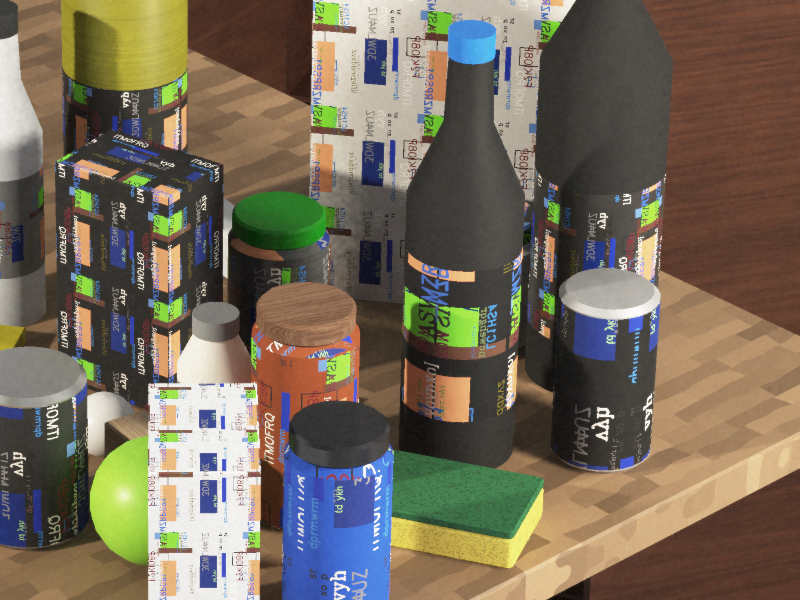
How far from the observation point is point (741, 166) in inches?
133.10

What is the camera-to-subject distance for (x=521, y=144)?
258.5cm

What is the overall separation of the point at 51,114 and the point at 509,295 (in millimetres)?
635

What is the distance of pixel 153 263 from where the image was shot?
2.457 metres

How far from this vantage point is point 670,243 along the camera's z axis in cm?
339.1

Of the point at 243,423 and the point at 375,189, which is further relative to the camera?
the point at 375,189

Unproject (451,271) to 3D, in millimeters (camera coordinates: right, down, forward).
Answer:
(33, -18, 2380)

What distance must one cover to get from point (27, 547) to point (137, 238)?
0.762 ft

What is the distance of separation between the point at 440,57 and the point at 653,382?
28.5 cm

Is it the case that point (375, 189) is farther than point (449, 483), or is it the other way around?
point (375, 189)

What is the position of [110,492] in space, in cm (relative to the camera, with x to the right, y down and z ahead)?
(-17.8, 11.8, 230.4)

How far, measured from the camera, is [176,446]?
215.7cm

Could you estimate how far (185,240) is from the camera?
2460 millimetres

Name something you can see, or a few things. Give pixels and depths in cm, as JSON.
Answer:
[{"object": "bottle", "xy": [462, 273], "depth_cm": 237.9}]

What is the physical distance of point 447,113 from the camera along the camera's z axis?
236.1cm

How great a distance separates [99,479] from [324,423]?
0.539 feet

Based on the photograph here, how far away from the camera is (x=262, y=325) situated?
232.3 centimetres

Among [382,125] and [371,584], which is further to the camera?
[382,125]
